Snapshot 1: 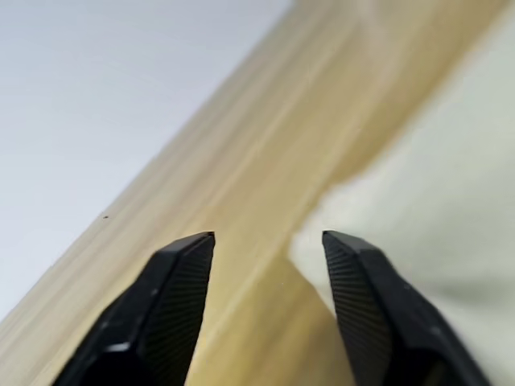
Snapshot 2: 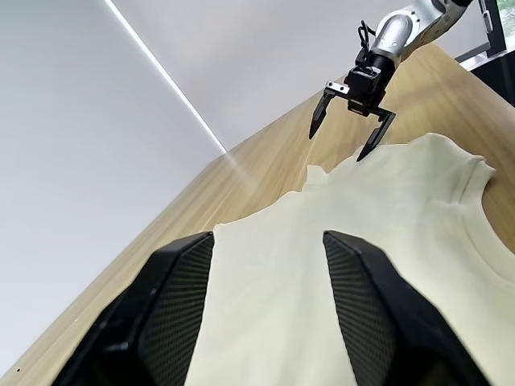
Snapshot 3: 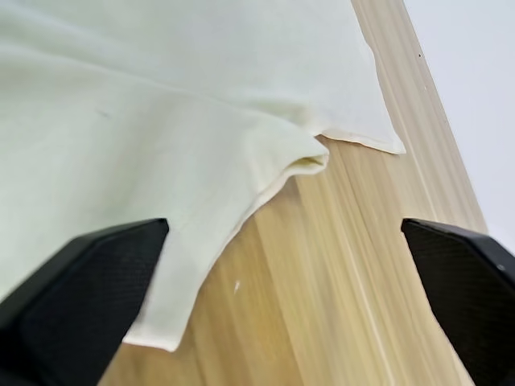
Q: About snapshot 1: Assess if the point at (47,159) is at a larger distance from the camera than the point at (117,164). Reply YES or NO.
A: NO
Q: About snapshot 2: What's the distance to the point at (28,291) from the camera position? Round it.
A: 52 cm
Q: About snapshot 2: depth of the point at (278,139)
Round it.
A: 74 cm
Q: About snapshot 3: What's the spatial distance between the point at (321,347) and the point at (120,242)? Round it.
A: 14 cm
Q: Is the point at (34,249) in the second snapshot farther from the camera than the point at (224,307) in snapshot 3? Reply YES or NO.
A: YES
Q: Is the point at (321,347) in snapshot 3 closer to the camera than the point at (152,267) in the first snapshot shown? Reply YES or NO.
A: NO
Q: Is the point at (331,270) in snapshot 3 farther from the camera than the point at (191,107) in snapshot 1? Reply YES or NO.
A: NO
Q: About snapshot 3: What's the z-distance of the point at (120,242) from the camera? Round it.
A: 7 cm
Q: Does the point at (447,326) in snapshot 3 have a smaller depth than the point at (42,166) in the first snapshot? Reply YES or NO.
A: YES
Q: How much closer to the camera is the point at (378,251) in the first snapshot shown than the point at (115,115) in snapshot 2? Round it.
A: 74 cm
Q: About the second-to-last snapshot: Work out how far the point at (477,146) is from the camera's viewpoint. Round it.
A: 27 cm
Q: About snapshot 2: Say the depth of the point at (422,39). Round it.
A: 36 cm
